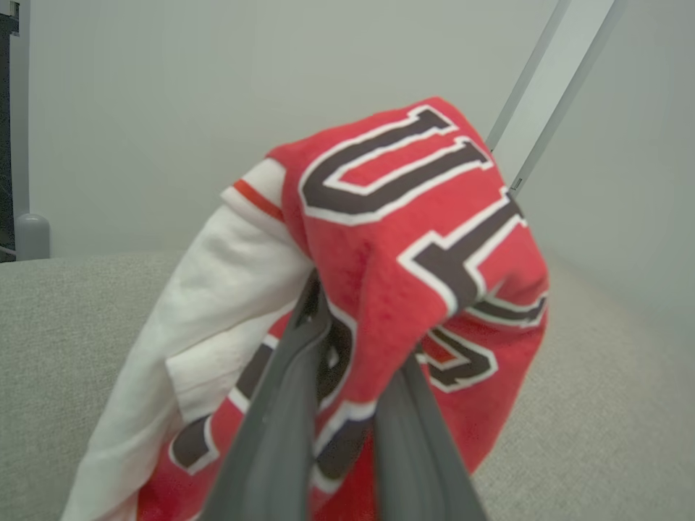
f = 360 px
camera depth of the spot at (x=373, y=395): 0.063 m
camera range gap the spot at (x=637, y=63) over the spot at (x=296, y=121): 0.115 m
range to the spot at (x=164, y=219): 0.592 m
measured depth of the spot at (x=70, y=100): 0.424 m
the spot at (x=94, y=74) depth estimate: 0.424 m
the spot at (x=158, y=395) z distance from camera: 0.100 m
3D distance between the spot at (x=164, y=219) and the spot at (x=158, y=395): 0.564 m
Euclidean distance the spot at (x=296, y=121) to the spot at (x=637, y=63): 0.766 m
